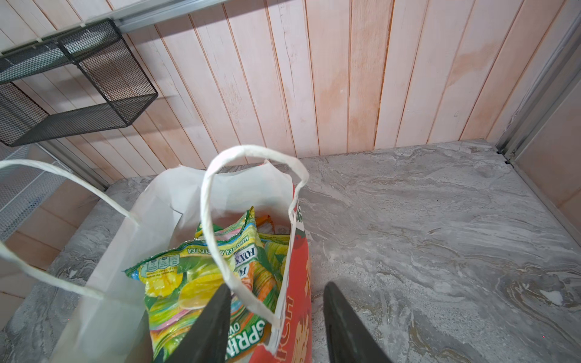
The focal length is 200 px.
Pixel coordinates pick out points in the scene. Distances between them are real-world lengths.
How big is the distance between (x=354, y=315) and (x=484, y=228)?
0.441 m

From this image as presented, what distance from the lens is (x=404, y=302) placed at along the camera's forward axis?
1.035 ft

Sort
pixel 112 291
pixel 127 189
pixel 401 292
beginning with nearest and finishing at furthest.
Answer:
pixel 112 291 → pixel 401 292 → pixel 127 189

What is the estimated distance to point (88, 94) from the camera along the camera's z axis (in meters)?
0.503

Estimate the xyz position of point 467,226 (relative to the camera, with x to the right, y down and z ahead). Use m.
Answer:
(0.343, 0.080, 0.361)

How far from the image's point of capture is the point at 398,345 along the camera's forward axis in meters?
0.287

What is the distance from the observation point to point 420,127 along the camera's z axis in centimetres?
47.1

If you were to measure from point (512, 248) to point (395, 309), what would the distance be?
213mm

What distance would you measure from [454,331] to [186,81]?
631 millimetres

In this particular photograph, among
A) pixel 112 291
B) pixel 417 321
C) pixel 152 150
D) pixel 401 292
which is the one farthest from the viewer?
pixel 152 150

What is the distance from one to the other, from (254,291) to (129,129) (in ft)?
1.953

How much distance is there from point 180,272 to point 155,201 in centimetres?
9.3

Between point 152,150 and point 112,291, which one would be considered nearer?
point 112,291

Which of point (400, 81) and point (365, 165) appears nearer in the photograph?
point (400, 81)

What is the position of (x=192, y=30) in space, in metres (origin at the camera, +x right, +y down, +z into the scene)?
(-0.160, -0.265, 0.387)

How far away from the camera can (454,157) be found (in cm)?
45.6

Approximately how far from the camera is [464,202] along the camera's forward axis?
0.388 m

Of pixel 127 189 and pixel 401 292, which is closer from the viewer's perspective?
pixel 401 292

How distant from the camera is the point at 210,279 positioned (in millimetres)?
172

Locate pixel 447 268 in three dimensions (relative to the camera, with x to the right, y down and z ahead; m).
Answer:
(0.281, 0.138, 0.330)

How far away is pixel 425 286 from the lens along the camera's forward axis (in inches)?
12.68

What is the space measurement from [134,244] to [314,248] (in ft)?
0.992

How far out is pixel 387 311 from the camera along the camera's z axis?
314 millimetres
